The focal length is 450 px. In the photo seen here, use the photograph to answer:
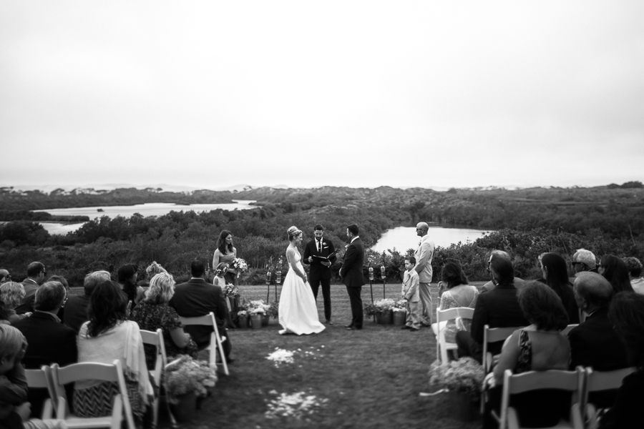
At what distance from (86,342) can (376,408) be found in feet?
9.25

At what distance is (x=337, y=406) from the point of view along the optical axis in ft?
15.2

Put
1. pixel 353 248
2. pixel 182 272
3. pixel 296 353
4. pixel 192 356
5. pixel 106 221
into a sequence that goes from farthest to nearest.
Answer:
pixel 106 221 → pixel 182 272 → pixel 353 248 → pixel 296 353 → pixel 192 356

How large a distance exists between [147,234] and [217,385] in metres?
38.0

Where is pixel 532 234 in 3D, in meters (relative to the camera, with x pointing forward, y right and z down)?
(18.44, 8.72, 0.84)

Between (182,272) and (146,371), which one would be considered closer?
(146,371)

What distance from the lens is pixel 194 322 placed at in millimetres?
5383

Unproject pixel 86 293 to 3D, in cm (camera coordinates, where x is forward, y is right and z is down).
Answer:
(504, -267, 89)

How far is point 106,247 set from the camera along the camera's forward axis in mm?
29484

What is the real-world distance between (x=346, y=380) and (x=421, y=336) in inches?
95.3

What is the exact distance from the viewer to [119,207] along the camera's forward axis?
7756 centimetres

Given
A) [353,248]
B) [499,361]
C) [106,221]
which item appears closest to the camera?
[499,361]

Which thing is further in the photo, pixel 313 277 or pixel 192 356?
pixel 313 277

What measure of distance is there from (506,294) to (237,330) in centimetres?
512

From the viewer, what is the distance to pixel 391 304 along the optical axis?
8477mm

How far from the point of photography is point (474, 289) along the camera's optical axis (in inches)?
226

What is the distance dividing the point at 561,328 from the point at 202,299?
4.00 meters

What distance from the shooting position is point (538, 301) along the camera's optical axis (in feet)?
11.0

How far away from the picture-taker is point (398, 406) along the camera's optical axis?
459 centimetres

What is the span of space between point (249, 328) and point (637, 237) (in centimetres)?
3083

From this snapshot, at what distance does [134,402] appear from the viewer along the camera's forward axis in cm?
377

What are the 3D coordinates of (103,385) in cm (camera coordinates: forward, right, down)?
(360, -177, 138)

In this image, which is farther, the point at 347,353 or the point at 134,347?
the point at 347,353
